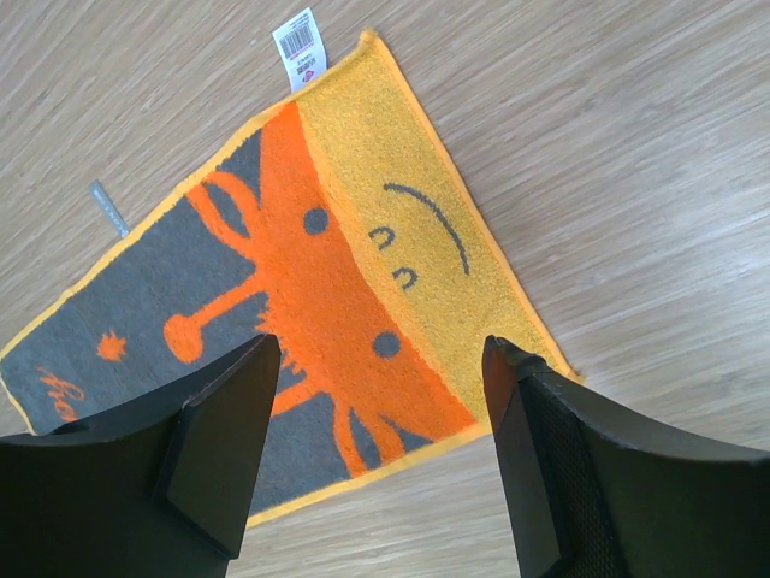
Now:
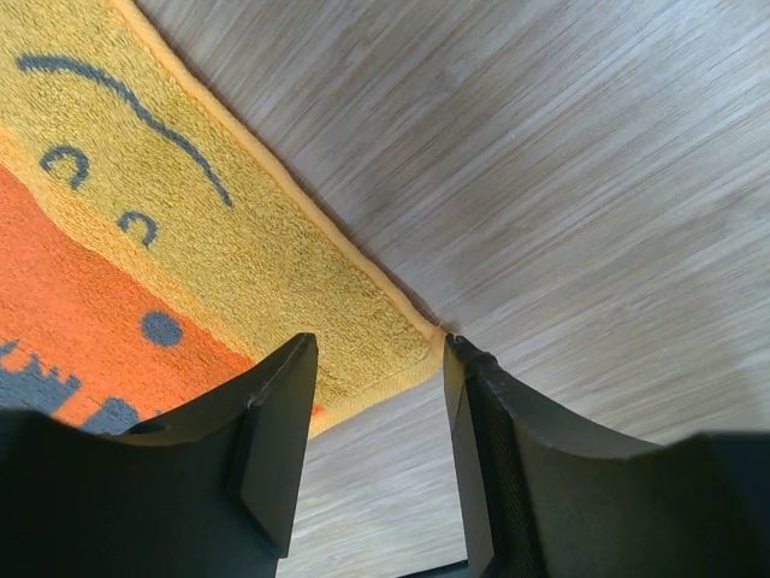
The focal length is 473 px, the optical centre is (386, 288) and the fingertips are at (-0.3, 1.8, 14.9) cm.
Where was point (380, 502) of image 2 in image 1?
[461, 541]
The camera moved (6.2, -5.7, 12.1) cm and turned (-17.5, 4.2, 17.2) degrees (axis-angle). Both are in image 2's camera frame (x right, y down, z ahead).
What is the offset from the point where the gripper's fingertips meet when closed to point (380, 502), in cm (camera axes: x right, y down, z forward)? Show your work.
Same point in image 1: (461, 541)
Lens distortion: small
Without the rotation = (461, 541) rotated by (17.5, -4.2, -17.2) degrees = (464, 353)
Parallax in y = 353 - 502 = -149 px
Pixels from centre = 353 - 288 = 65 px
Depth = (focal length * move down - pixels from centre * move ahead) / parallax = (473 * (-5.7) - 65 * 12.1) / (-149) = (-2696.1 - 786.5) / (-149) = -3482.6 / (-149) = 23.4 cm
Right of the camera = (x - centre x) * depth / focal length = (380 - 386) * 23.4 / 473 = -0.3 cm
Down from the camera = (y - centre y) * depth / focal length = (502 - 288) * 23.4 / 473 = 10.6 cm
From the fingertips = (right, down, depth) - fingertips = (-0.3, 10.6, 23.4) - (-0.3, 1.8, 14.9) = (0.0, 8.8, 8.5) cm
Between the fingers? no
